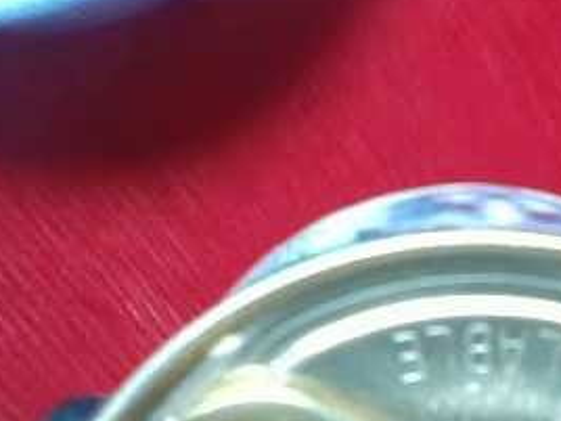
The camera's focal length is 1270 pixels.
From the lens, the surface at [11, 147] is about 0.237 m away.
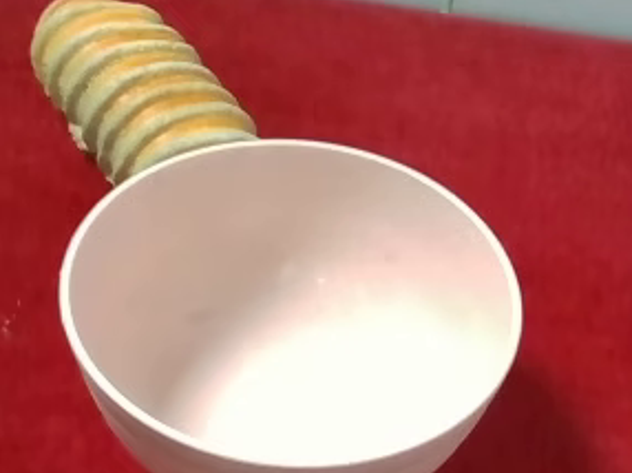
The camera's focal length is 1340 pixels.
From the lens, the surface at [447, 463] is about 0.468 m away.
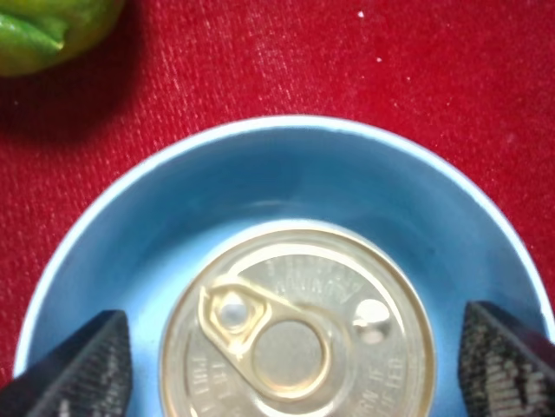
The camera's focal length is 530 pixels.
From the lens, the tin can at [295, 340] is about 0.148 m away.
